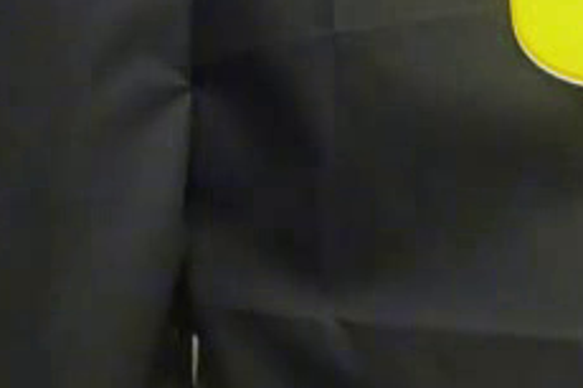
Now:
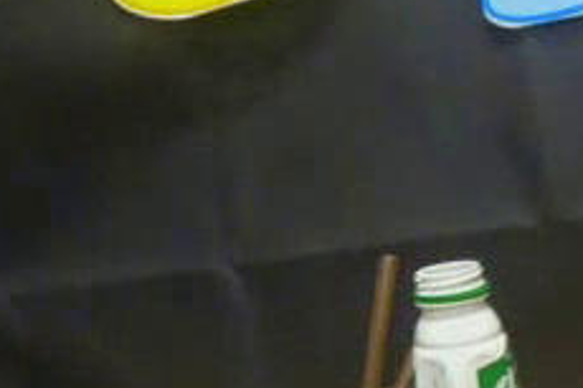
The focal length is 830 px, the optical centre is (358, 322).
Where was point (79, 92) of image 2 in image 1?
[466, 137]
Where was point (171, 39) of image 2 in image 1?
[580, 105]
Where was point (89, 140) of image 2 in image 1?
[476, 186]
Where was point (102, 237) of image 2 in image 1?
[468, 284]
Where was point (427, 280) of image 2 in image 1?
out of view
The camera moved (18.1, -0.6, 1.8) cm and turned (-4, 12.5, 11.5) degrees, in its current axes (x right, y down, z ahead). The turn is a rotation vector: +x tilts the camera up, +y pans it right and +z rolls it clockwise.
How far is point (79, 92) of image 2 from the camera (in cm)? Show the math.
Match in image 1: (466, 137)
Lens distortion: too large to triangulate
Depth ~ 81.6 cm
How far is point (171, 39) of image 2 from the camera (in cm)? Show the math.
Match in image 1: (580, 105)
Lens distortion: too large to triangulate
Depth ~ 76.0 cm
